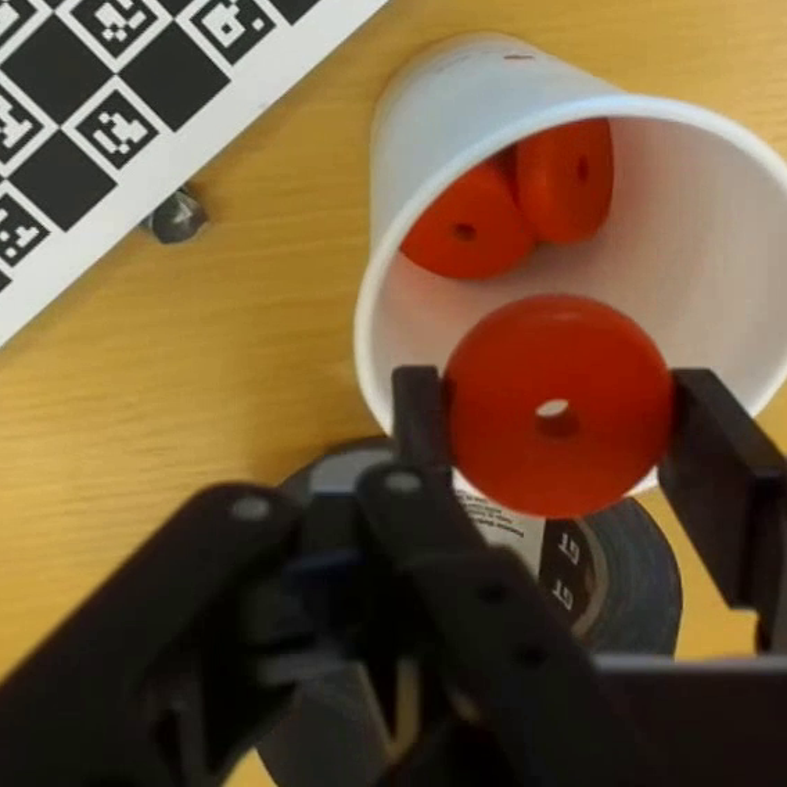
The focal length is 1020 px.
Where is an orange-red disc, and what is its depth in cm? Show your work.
Location: (470, 241)
Edges: (432, 271), (514, 199)
Apparent size = sqrt((514 - 432)^2 + (271 - 199)^2) = 109 px
Actual size ≈ 2.9 cm
Depth = focal length * actual size / apparent size = 1020 * 2.9 / 109 = 27.1 cm
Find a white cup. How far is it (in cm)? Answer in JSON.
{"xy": [704, 255], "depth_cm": 23.0}
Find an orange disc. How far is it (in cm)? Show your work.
Location: (556, 376)
Edges: (559, 295), (559, 517)
Apparent size = 517 - 295 = 222 px
Actual size ≈ 3.6 cm
Depth = focal length * actual size / apparent size = 1020 * 3.6 / 222 = 16.5 cm
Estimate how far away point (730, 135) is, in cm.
17.9
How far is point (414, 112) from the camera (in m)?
0.22
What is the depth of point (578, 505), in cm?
16.3
